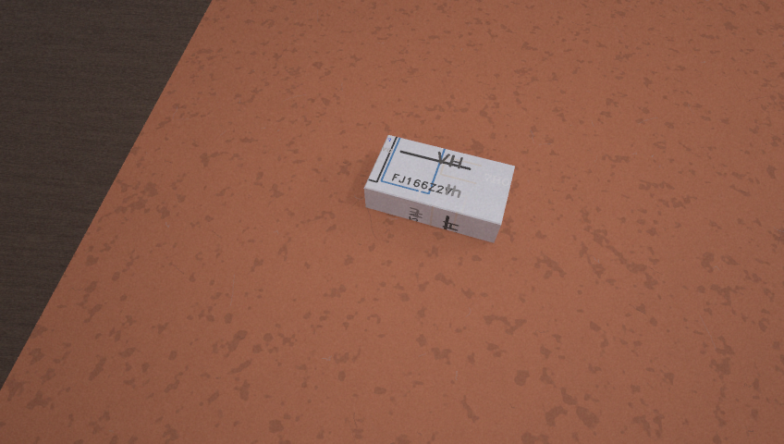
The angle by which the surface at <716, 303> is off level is 0°.
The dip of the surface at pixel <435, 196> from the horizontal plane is 0°.
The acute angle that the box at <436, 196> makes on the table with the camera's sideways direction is 18°.
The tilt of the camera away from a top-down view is 32°.
